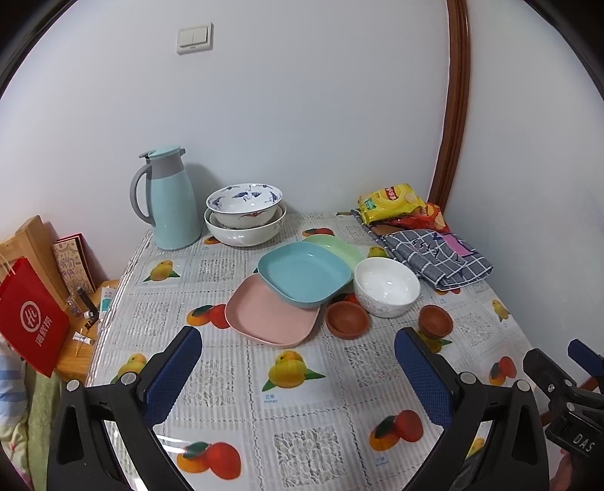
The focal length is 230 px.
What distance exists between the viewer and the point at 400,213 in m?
0.576

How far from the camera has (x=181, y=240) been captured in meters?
0.504

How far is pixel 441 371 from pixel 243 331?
0.310 metres

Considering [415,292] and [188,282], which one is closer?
[415,292]

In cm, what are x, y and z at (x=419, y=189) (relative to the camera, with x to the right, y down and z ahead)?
(43.9, -26.5, 73.1)

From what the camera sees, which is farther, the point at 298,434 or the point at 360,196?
the point at 360,196

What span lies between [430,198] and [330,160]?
1.420ft

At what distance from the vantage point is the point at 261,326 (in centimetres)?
35.9

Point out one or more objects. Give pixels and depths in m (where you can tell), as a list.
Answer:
- blue plate (306, 274): 0.413 m
- red paper bag (32, 317)
- green plate (336, 246)
- table (310, 453): 0.210 m
- bigger white bowl (244, 224): 0.478 m
- pink plate (270, 315): 0.373 m

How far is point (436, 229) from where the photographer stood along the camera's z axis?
57.4cm

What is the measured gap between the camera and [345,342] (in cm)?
34.6

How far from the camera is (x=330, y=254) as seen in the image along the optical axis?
0.424m

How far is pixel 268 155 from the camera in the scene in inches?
22.29

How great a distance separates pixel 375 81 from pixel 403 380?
71.6 cm

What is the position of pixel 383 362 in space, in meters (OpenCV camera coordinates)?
(0.130, 0.151, 0.313)

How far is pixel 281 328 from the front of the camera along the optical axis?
1.169ft

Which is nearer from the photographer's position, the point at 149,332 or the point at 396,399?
the point at 396,399

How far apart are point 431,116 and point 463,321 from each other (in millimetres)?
644
